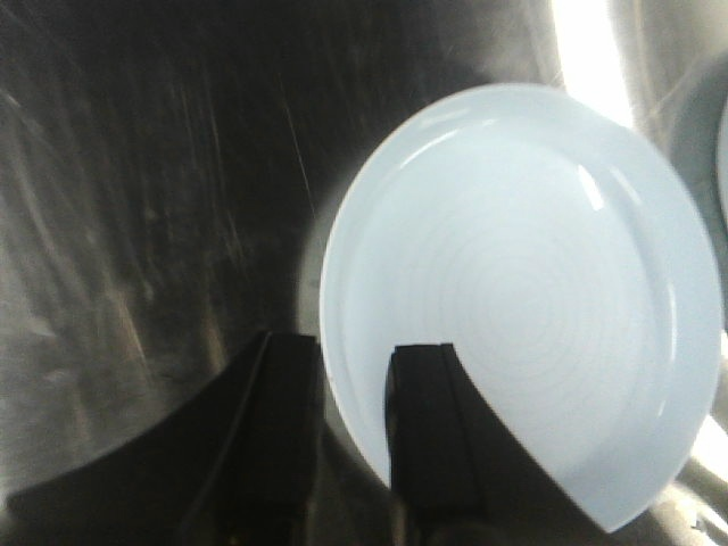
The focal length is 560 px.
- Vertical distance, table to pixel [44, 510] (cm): 14.9
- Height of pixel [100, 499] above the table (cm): 14.7
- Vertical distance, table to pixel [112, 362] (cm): 0.0
